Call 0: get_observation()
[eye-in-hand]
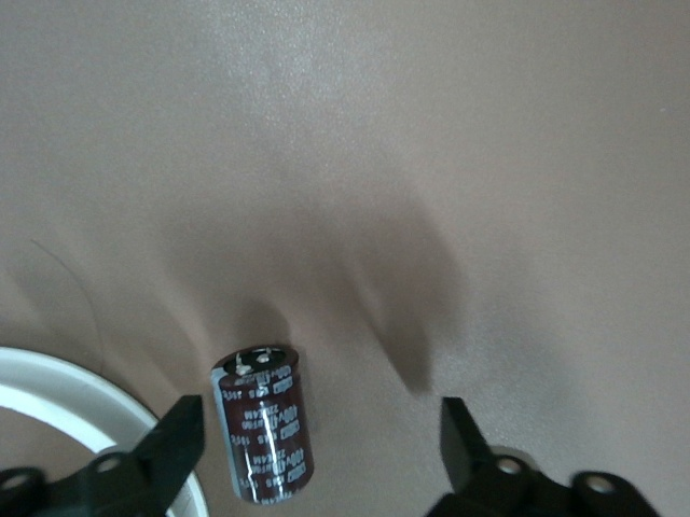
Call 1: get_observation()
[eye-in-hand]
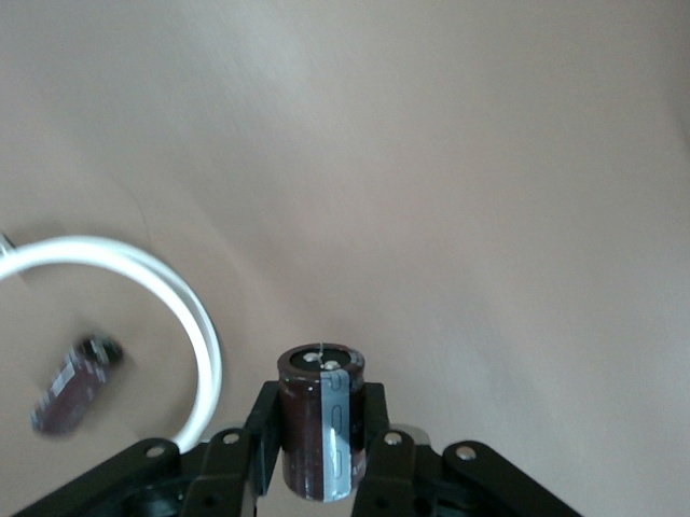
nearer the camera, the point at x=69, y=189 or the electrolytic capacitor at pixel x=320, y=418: electrolytic capacitor at pixel x=320, y=418
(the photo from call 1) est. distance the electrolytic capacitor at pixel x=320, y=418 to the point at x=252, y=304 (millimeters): 148
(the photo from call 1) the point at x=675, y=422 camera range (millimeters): 299
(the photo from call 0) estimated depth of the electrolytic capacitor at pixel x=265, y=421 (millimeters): 136
